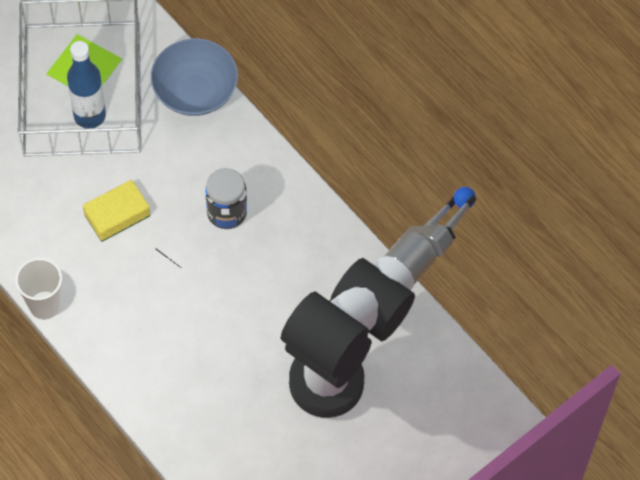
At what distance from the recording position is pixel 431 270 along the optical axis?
15.852 feet

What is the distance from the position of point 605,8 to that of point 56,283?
1869mm

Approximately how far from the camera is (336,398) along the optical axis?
3720mm

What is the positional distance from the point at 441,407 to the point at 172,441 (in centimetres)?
46.4

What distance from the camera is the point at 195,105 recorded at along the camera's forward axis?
13.137 ft

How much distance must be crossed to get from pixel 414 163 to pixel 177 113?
1.062 meters

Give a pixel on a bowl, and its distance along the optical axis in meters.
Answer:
[194,77], 4.030 meters

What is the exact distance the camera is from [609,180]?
493.9cm

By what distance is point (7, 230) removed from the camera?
3.889 meters

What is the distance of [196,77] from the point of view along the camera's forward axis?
13.224 ft

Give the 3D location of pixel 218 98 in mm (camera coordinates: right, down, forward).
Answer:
(-186, -259, 4005)

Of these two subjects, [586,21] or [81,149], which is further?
[586,21]

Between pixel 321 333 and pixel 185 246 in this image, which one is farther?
pixel 185 246

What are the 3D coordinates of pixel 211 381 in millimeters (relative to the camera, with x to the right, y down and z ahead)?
(-187, 244, 3768)

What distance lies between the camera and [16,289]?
383.9 centimetres

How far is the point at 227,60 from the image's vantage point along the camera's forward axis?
13.136 ft

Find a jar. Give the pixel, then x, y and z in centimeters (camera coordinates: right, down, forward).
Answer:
(226, 198), at (-16.3, -7.2, 380.3)

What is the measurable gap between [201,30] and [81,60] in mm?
1319
